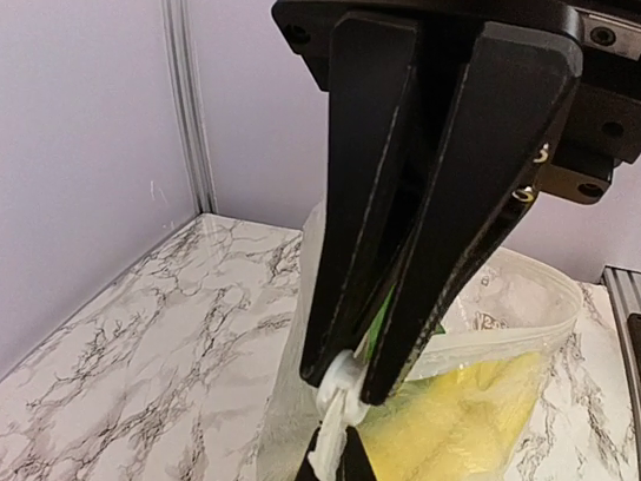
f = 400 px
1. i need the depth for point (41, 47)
39.1 cm
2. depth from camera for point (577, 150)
9.4 cm
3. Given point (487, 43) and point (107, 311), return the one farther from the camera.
point (107, 311)
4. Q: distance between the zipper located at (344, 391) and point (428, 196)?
4.3 cm
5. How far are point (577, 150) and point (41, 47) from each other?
57.6 cm
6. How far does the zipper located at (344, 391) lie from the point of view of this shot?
7.9 cm
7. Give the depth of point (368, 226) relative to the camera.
7.6 cm
